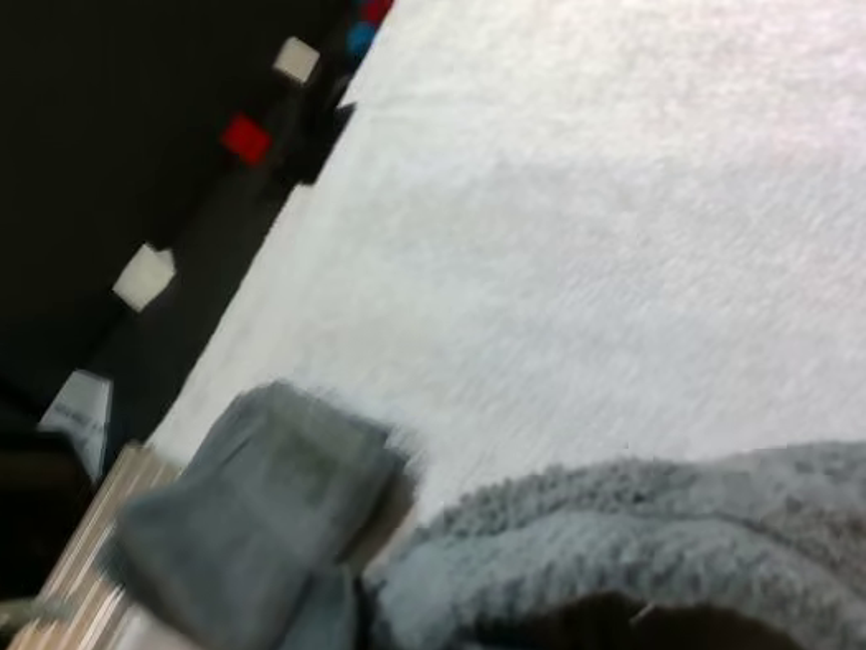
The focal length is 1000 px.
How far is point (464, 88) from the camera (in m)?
0.661
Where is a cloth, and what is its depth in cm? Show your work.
Location: (218, 551)
Edge pixels: (165, 620), (335, 410)
Size in the image = sqrt((335 - 165)**2 + (620 - 410)**2) = 270 px
Physical size ~ 14.0 cm
Distance from the camera = focal length * physical size / size in the image = 1000 * 14.0 / 270 = 51.9 cm
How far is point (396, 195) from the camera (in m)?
0.652
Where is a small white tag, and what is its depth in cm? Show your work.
Location: (149, 271)
Edge pixels: (125, 301), (166, 249)
Size in the image = sqrt((166 - 125)**2 + (301 - 249)**2) = 66 px
Physical size ~ 8.1 cm
Distance from the camera = focal length * physical size / size in the image = 1000 * 8.1 / 66 = 122.7 cm
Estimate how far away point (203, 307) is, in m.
1.140
